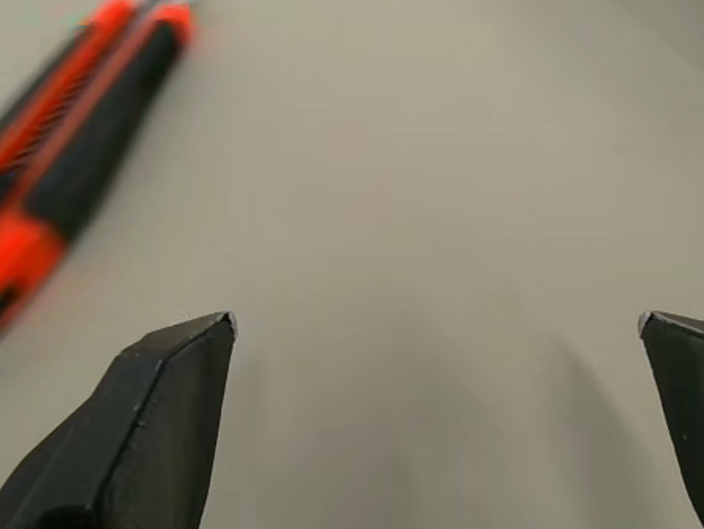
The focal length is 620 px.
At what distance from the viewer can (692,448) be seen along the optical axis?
8.3 centimetres

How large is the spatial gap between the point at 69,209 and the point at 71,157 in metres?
0.014

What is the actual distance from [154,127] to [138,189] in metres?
0.023

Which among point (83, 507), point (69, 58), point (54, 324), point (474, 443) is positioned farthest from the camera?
point (69, 58)

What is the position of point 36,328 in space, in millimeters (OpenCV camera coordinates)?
(-75, 15, 150)

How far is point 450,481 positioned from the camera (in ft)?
0.390

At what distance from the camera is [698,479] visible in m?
0.081

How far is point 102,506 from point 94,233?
12.0 centimetres

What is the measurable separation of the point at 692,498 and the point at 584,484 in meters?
0.035

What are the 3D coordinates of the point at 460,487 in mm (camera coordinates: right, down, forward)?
(21, 44, 118)

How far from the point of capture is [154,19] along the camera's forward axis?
0.196m

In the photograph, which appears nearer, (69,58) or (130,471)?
(130,471)

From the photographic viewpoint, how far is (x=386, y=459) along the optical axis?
4.74 inches

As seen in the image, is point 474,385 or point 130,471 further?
point 474,385

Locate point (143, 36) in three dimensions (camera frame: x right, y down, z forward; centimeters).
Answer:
(-6.1, -6.7, 19.0)

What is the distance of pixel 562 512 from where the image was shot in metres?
0.113

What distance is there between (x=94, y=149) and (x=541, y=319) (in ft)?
0.391

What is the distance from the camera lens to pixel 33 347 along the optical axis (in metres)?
0.147

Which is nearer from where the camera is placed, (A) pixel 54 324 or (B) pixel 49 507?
(B) pixel 49 507

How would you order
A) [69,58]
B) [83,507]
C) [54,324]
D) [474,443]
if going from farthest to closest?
[69,58], [54,324], [474,443], [83,507]

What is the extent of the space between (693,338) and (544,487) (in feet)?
0.156

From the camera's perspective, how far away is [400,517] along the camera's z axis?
0.375 feet

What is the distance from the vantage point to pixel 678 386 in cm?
8.9
